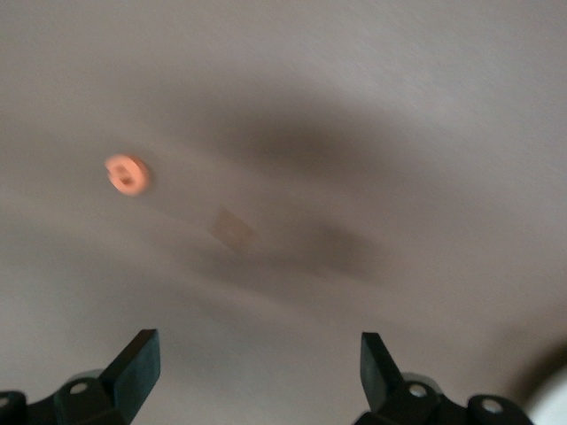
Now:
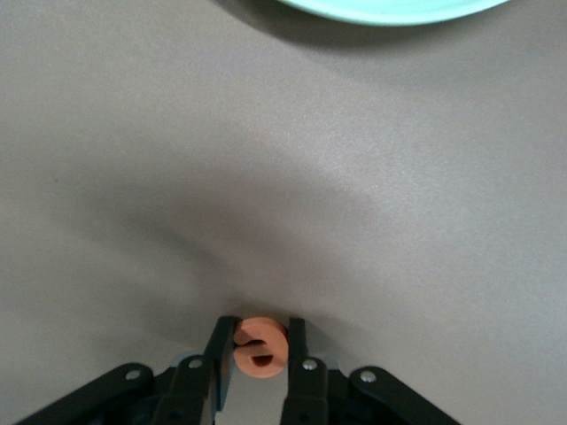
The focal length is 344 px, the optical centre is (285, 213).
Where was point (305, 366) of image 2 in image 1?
on the gripper
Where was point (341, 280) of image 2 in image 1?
[174, 122]
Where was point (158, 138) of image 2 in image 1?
[37, 39]
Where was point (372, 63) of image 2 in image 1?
out of view
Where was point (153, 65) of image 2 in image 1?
out of view
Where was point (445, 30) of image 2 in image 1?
out of view
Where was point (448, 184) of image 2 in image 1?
[230, 36]
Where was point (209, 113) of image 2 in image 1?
[61, 14]
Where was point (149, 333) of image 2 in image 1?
[72, 174]
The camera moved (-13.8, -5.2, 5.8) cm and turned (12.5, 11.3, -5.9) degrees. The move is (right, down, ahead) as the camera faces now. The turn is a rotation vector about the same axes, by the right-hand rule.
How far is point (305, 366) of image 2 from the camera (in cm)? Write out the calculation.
Same point in image 1: it moves with the camera, so can't triangulate
Estimated depth ≈ 11.6 cm
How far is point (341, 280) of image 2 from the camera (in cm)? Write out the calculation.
Same point in image 1: (174, 122)
Lens distortion: small
With the camera's turn undone = (174, 122) rotated by (-12.5, -11.3, 5.9) degrees = (106, 180)
Parallax in x = 106 − 341 = -235 px
Pixels from centre = 106 − 285 = -179 px
Depth = (focal length × move right − pixels from centre × move ahead) ÷ parallax = (344 × (-13.8) − (-179) × 5.8) ÷ (-235) = (-4747.2 − (-1038.2)) ÷ (-235) = -3709 ÷ (-235) = 15.8 cm
